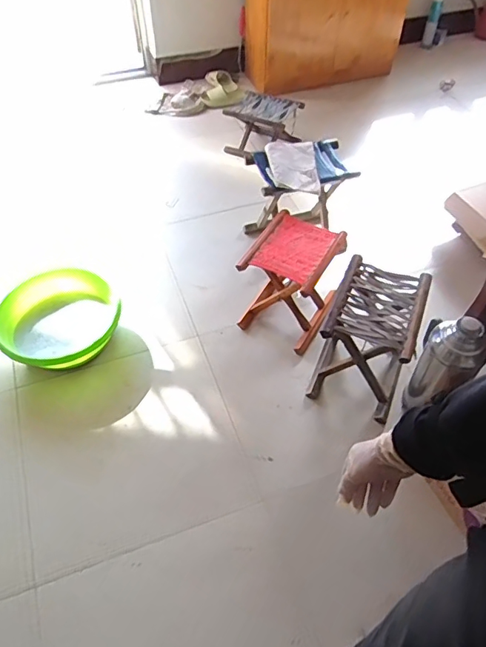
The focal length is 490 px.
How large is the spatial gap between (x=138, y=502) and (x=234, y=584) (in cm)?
34.3

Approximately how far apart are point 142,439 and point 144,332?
0.41 meters

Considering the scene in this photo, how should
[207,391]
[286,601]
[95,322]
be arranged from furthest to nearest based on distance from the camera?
[95,322], [207,391], [286,601]

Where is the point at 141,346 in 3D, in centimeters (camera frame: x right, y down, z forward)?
(-35.5, 8.1, 172.5)

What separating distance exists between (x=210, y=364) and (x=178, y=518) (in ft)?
1.70

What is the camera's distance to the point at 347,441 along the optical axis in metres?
1.46

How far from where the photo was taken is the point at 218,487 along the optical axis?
1405 millimetres

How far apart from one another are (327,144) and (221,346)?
888 millimetres

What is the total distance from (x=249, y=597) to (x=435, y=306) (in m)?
1.31

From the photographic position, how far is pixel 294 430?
150.8 cm

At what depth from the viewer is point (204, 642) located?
3.870 feet

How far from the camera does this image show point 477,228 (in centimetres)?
202.7

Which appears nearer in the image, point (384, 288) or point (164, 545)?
point (164, 545)

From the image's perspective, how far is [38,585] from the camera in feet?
4.09

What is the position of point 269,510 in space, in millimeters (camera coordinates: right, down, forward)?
(73, 516, 1364)

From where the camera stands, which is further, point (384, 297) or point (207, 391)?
point (207, 391)

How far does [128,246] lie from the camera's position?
2.26 meters

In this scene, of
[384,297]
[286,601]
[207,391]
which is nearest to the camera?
[286,601]

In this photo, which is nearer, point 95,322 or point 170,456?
point 170,456

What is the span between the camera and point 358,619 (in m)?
1.22

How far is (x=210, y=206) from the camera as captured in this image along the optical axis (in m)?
2.34

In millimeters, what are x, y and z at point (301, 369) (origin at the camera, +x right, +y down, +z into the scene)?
(200, 157, 1676)

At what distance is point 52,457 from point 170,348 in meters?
0.51
